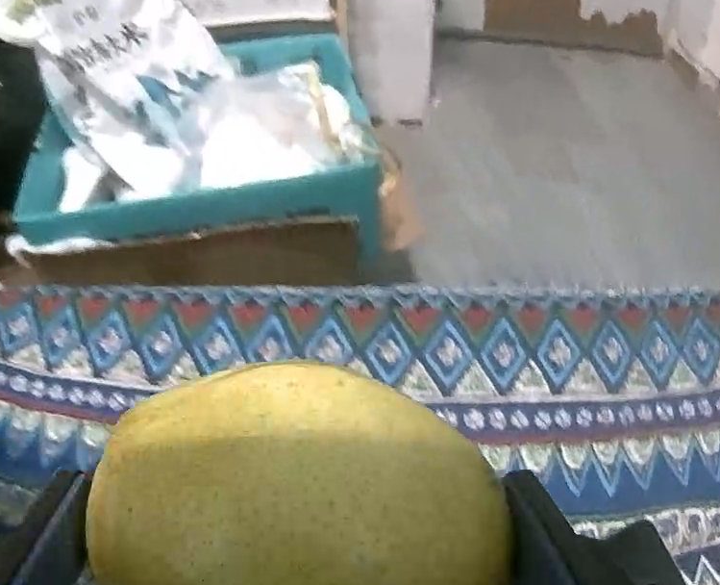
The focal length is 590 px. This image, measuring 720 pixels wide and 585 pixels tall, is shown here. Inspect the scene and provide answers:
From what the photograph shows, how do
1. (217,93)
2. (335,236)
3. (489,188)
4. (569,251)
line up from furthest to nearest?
(489,188), (569,251), (335,236), (217,93)

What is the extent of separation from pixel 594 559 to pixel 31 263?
1.900ft

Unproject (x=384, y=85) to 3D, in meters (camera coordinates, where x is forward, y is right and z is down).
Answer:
(1.149, 0.056, -0.417)

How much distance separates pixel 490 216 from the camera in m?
1.02

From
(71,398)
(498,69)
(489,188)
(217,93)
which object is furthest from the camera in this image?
(498,69)

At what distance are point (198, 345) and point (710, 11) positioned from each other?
166.5 cm

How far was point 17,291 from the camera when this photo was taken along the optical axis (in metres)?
0.38

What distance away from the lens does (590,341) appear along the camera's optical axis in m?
0.36

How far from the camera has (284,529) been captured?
0.273 ft

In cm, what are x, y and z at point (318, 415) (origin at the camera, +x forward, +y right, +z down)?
(9.3, -0.6, 1.9)

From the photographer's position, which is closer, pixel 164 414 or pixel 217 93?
pixel 164 414

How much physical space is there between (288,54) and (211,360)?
46.6cm

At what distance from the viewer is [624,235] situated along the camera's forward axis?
3.281 ft

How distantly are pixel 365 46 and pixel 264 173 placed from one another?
66.5cm

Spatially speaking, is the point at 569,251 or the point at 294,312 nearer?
the point at 294,312

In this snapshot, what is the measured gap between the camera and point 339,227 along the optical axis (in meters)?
0.56

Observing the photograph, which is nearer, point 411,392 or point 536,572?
point 536,572

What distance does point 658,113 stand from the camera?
1.31 meters

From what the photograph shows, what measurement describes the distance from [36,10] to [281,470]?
0.55m

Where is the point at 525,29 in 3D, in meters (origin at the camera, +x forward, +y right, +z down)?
(1.525, 0.482, -0.743)

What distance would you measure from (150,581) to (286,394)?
0.128 feet

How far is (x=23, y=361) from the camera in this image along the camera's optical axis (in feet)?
1.13

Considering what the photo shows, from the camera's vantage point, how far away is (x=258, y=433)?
0.09 metres
